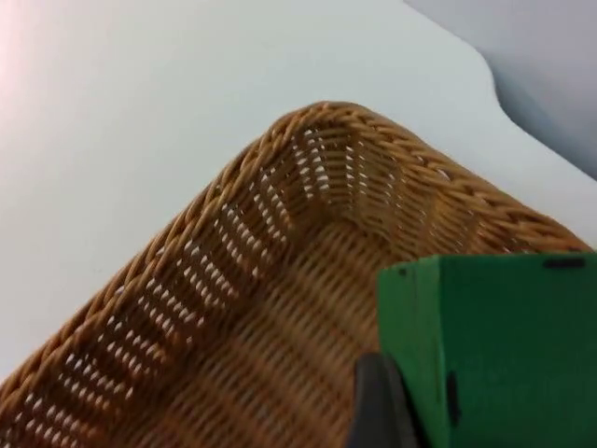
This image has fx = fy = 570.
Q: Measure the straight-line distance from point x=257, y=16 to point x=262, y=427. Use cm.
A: 28.8 cm.
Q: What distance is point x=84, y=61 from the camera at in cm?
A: 42.1 cm.
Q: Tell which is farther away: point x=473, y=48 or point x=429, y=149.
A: Point x=473, y=48.
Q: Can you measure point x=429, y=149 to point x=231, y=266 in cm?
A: 11.4 cm.
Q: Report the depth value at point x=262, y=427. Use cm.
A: 27.5 cm.
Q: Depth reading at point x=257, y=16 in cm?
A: 41.4 cm.
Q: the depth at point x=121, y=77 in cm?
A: 40.8 cm.
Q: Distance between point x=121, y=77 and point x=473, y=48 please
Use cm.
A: 24.2 cm.
